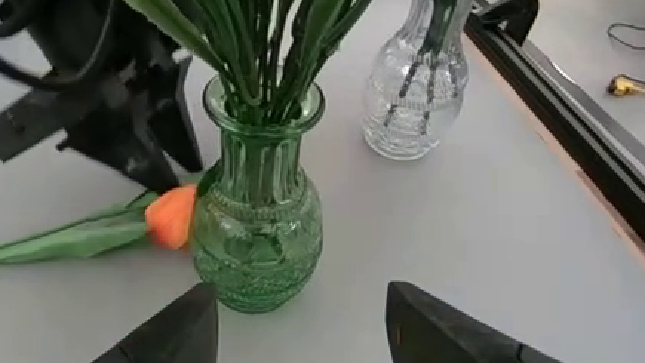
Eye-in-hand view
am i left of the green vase no
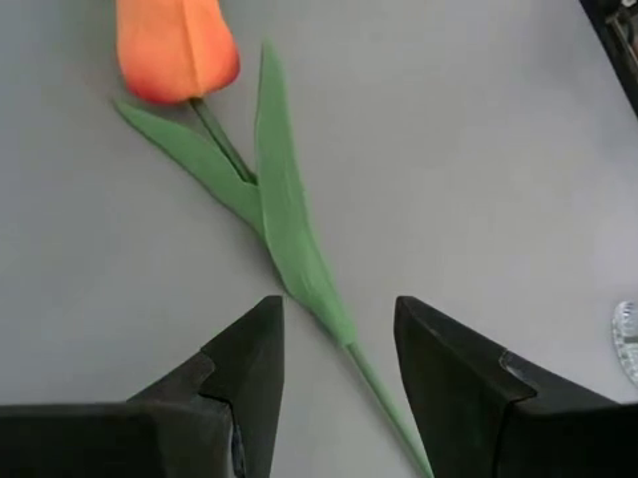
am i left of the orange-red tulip no
